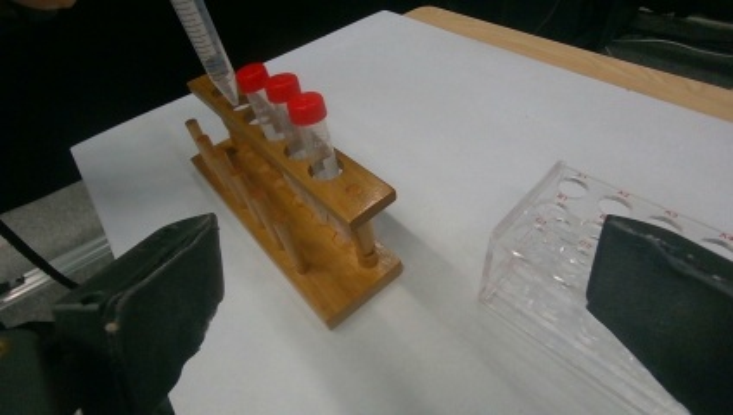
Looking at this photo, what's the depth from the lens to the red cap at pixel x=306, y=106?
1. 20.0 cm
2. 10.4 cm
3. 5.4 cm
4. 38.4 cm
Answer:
1.
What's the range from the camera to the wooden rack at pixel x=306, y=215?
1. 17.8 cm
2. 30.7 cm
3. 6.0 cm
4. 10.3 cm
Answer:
2.
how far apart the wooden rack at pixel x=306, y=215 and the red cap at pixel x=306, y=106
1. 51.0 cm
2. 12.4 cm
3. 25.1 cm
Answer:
2.
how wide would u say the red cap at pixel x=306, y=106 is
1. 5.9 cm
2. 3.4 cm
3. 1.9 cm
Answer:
3.
